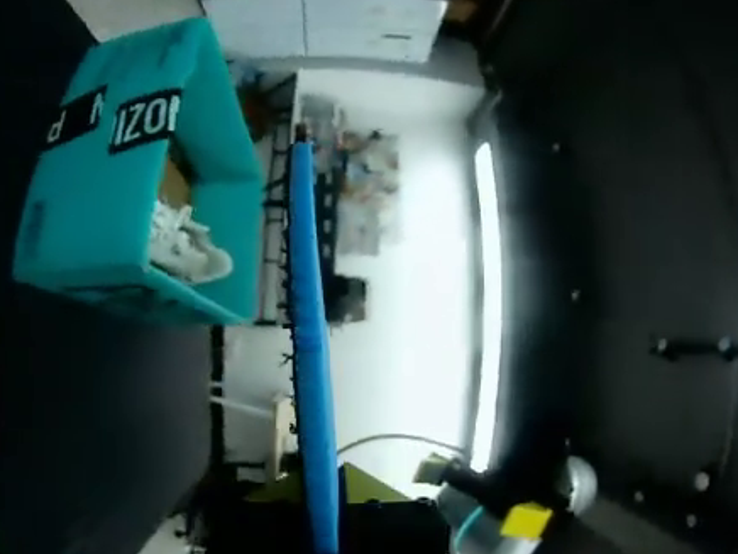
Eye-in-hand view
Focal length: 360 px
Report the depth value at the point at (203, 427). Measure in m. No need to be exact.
That's 0.74 metres.

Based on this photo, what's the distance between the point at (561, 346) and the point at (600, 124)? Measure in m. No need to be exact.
That's roughly 2.08 metres.

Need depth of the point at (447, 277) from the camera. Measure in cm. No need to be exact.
It's about 336 centimetres away.

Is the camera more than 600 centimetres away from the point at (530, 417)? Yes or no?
No.

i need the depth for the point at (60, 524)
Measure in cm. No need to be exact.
20 centimetres from the camera.

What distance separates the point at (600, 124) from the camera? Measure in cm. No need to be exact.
I'd say 246 centimetres.

